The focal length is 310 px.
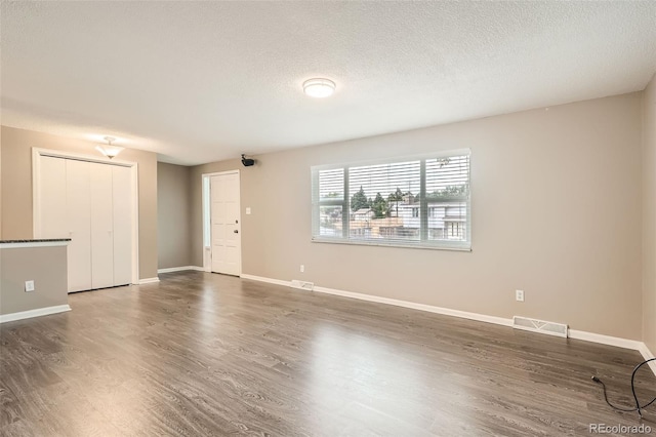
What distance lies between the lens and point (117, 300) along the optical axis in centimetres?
459

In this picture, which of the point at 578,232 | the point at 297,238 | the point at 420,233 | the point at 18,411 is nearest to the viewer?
the point at 18,411

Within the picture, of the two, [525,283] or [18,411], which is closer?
[18,411]

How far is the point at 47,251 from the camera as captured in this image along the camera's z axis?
13.1ft

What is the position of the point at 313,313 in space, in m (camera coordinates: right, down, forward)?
(-0.19, 1.21, 3.97)

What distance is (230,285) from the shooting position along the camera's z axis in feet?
18.2

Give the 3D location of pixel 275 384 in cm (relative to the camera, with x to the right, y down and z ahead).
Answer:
(-39, 121, 227)

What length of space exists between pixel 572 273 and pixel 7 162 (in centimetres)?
706

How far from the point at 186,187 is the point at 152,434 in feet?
21.1

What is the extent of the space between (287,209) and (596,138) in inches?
167

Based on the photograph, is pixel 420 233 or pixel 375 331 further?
pixel 420 233

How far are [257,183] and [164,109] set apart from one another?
2.65 metres

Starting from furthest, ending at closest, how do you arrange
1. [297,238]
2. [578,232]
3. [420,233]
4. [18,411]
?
[297,238] > [420,233] > [578,232] > [18,411]

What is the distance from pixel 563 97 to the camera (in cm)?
308

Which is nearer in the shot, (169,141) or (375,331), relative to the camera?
(375,331)

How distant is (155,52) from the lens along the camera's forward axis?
226cm

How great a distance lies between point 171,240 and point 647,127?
7.84 metres

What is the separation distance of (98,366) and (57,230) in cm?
335

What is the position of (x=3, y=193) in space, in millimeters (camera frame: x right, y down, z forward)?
(-4371, -338, 4176)

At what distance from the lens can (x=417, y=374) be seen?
2410mm

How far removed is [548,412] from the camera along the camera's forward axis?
1.94 metres

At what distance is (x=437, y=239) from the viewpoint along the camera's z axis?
4.08 m

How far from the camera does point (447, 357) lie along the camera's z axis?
8.91 ft
